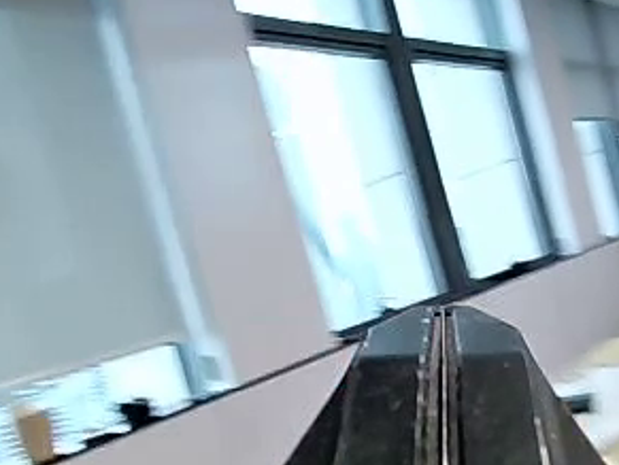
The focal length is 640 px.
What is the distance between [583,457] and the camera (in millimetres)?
59

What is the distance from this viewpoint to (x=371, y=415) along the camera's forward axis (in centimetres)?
6.6

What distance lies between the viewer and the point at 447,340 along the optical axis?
7.8 cm

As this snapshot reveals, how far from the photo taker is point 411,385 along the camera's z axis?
0.227 ft
